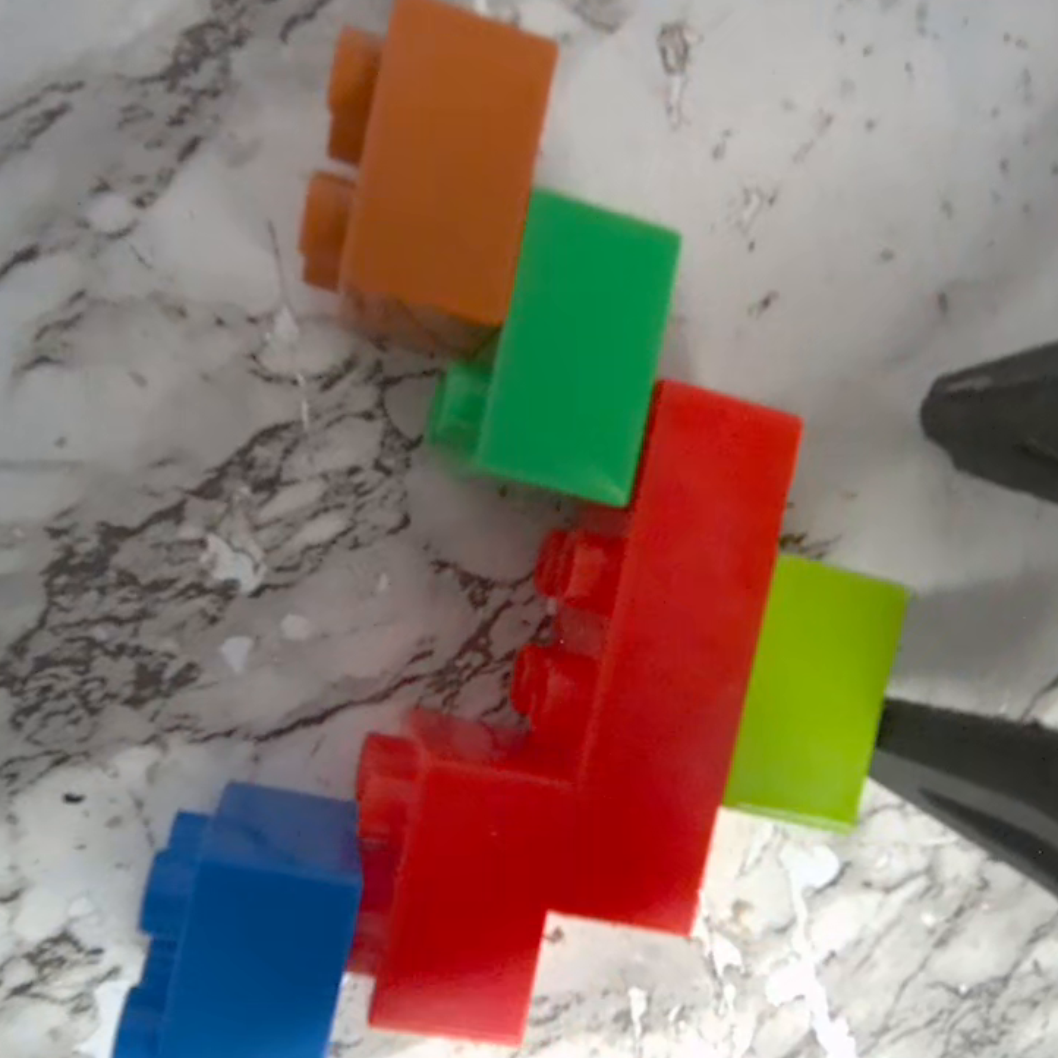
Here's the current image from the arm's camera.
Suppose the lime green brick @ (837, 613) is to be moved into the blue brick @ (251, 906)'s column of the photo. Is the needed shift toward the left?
yes
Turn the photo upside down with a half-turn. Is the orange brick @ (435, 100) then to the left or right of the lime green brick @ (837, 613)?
right
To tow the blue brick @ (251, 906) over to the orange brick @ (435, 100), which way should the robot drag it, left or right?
right
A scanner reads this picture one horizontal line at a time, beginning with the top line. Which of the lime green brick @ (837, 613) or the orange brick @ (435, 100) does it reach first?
the orange brick
